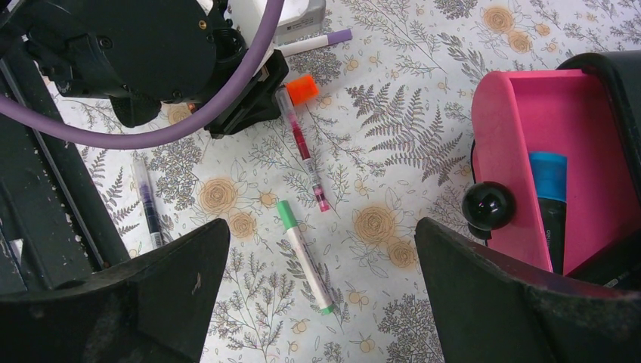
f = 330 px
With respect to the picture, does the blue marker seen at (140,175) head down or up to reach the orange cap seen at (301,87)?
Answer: up
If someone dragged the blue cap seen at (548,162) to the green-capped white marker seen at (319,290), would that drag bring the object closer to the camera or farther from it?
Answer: farther
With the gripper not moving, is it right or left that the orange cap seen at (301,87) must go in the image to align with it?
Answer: right
